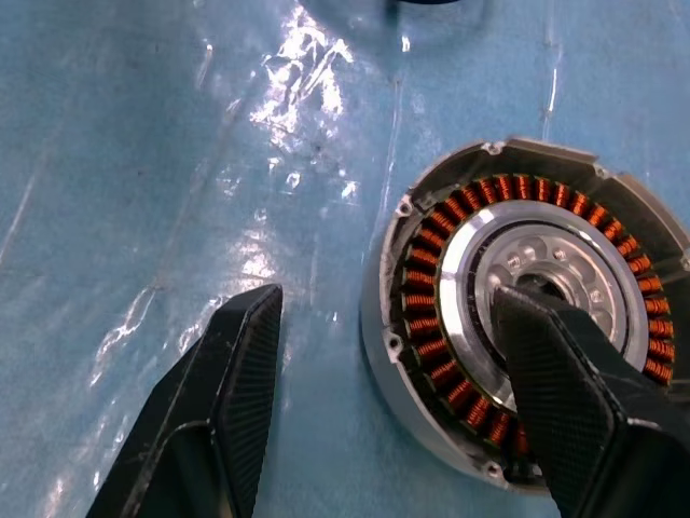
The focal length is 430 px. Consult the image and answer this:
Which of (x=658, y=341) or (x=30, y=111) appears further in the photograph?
(x=30, y=111)

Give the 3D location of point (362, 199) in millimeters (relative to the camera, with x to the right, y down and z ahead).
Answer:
(8, -21, 143)

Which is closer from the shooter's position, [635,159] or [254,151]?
[254,151]

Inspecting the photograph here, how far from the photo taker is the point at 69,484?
0.327ft

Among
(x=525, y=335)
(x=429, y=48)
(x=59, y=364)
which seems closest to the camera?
(x=525, y=335)

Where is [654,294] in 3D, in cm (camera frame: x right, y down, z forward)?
(8.7, 0.8, 11.6)

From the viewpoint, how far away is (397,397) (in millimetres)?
102

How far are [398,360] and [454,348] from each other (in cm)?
1.4

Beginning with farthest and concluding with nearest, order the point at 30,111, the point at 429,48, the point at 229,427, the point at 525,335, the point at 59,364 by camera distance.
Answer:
the point at 429,48, the point at 30,111, the point at 59,364, the point at 525,335, the point at 229,427

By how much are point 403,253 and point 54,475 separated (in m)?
0.100

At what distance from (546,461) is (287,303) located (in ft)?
0.249

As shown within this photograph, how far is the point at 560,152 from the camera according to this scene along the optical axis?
118 mm

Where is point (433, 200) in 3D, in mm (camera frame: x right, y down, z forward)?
(26, -17, 119)

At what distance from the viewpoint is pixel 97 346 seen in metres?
0.112

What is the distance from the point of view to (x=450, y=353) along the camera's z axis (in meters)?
0.102

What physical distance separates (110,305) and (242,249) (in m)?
0.039

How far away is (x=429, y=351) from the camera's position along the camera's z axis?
0.103m

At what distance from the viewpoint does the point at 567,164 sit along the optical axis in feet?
0.392

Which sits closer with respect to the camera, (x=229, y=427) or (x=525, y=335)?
(x=229, y=427)

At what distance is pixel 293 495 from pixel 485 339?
63 mm

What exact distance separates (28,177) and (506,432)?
14.9 cm

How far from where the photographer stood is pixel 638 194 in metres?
0.118

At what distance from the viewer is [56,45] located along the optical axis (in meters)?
0.144
